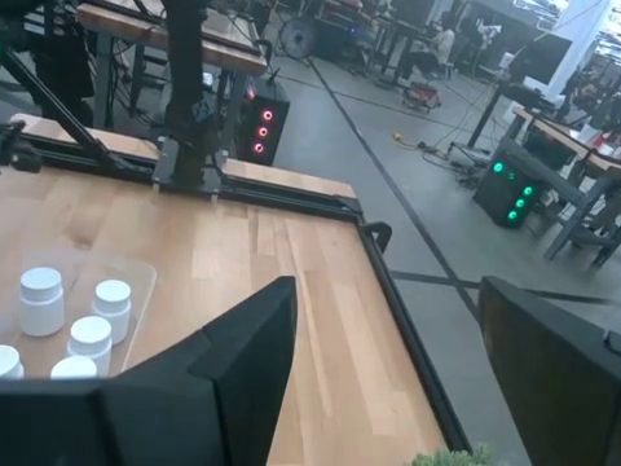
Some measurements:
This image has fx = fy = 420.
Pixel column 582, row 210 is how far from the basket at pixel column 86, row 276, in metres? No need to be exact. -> around 3.6m
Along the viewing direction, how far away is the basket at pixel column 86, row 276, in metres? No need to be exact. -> around 0.6m
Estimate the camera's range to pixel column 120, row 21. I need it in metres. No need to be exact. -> around 1.7m
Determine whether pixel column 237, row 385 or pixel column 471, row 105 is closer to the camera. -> pixel column 237, row 385
